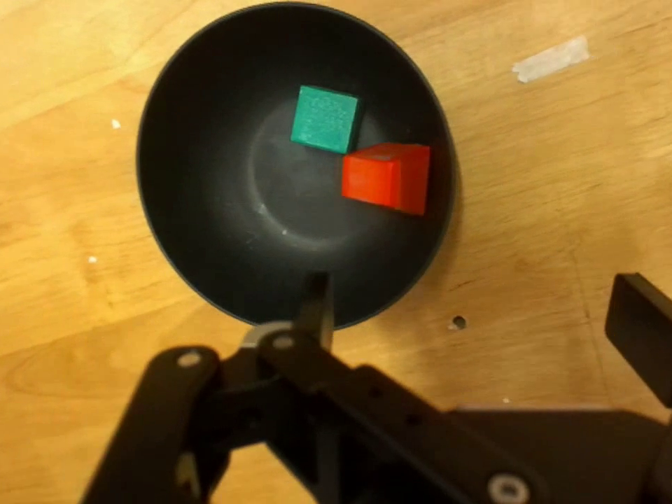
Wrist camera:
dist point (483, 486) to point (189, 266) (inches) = 10
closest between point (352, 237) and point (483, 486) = point (483, 486)
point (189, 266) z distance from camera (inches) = 12
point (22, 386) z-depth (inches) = 17
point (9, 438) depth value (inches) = 18
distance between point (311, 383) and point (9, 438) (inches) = 18
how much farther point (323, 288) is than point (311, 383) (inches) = 2
